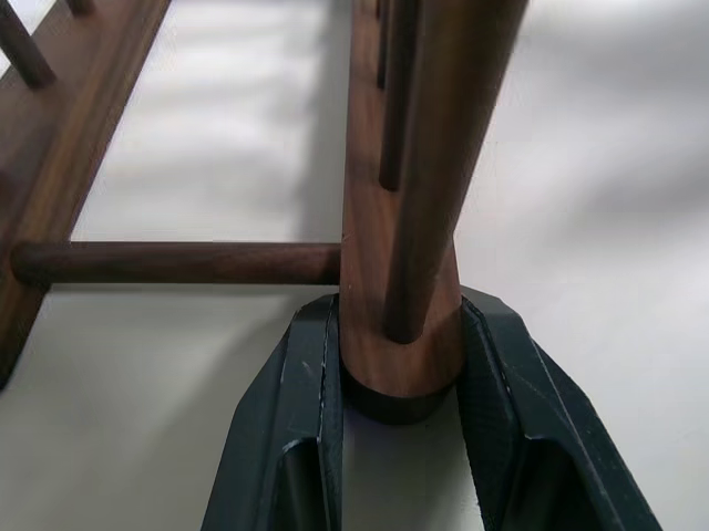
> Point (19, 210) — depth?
0.103m
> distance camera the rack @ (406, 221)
0.059m
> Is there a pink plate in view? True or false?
false
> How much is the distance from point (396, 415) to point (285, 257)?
0.042m
